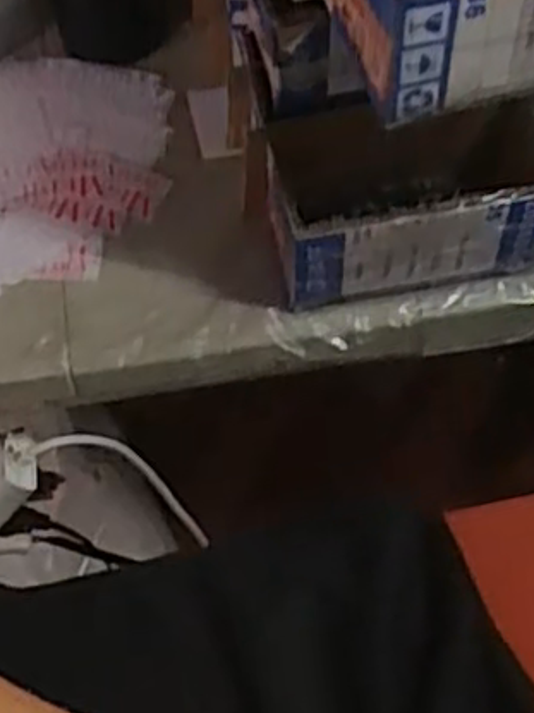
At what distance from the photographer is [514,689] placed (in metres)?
0.379

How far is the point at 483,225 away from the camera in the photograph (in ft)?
1.928

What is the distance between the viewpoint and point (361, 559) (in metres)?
0.401

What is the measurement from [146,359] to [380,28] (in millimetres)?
253

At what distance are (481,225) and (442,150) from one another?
92 mm

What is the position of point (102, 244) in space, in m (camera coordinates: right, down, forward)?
(-0.107, -0.072, 0.675)

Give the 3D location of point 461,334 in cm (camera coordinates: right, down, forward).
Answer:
(12.0, -1.4, 64.8)

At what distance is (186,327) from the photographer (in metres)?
0.634

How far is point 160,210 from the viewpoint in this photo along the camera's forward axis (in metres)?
0.686

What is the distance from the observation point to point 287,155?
64.9 cm

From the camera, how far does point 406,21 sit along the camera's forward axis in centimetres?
43.9

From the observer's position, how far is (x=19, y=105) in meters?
0.744

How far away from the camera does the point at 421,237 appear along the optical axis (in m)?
0.589

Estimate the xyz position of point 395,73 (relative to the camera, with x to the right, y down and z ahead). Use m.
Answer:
(0.056, -0.123, 0.455)
